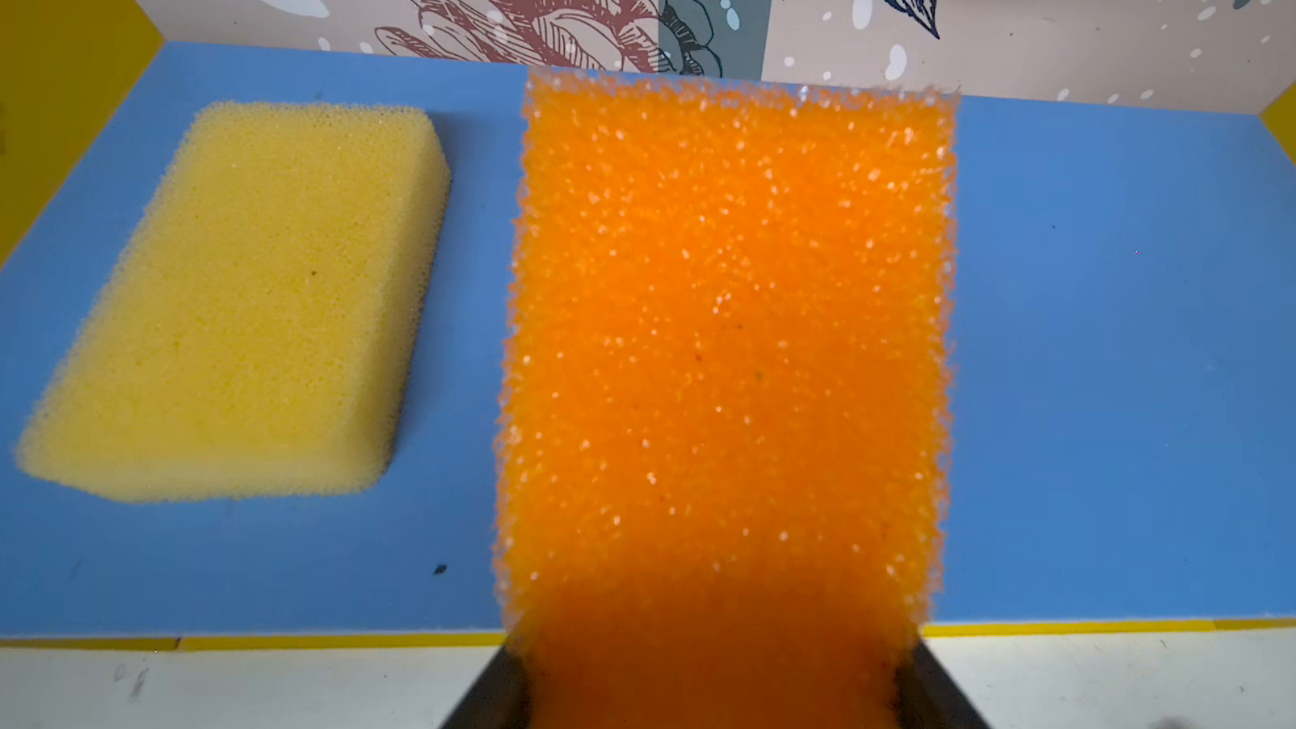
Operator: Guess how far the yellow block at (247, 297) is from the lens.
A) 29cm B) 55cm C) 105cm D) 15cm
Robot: D
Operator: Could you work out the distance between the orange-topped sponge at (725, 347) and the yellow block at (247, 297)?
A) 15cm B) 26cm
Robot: A
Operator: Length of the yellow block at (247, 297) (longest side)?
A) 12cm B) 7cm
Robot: A
